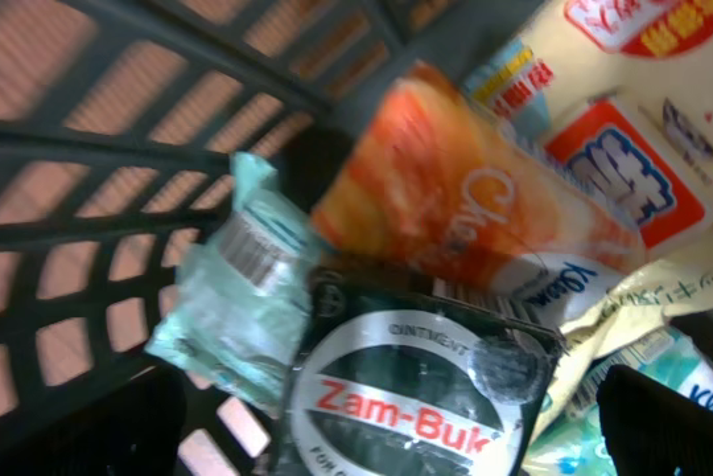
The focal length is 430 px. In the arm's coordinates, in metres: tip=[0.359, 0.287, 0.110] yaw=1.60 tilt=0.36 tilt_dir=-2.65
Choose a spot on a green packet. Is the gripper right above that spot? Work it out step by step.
Green packet: pixel (420, 376)
Spot straight below the gripper: (389, 374)
Gap right in the image: about 0.008 m
Gap up in the image: about 0.001 m
Image right, in the arm's axes = (cos(yaw), sin(yaw)) = (cos(1.60), sin(1.60)) = (-0.029, 1.000)
Image up, in the arm's axes = (-sin(yaw), cos(yaw)) = (-1.000, -0.029)
Move = gap right * image right + gap up * image up = 0.008 * (-0.029, 1.000) + 0.001 * (-1.000, -0.029) = (-0.001, 0.008) m
Goal = tip + move = (0.359, 0.287) + (-0.001, 0.008) = (0.358, 0.295) m
Distance to move = sqrt((-0.001)^2 + 0.008^2) = 0.008 m
Lined up (within 0.02 m)? 0.008 < 0.02, so yes
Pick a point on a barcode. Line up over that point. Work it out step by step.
Barcode: pixel (256, 257)
Spot straight below the gripper: (389, 374)
Gap right in the image: about -0.047 m
Gap up in the image: about 0.022 m
Image right, in the arm's axes = (cos(yaw), sin(yaw)) = (cos(1.60), sin(1.60)) = (-0.029, 1.000)
Image up, in the arm's axes = (-sin(yaw), cos(yaw)) = (-1.000, -0.029)
Move = gap right * image right + gap up * image up = -0.047 * (-0.029, 1.000) + 0.022 * (-1.000, -0.029) = (-0.021, -0.048) m
Goal = tip + move = (0.359, 0.287) + (-0.021, -0.048) = (0.338, 0.239) m
Distance to move = sqrt((-0.021)^2 + (-0.048)^2) = 0.052 m
Lined up already (within 0.02 m)? 0.052 >= 0.02, so no
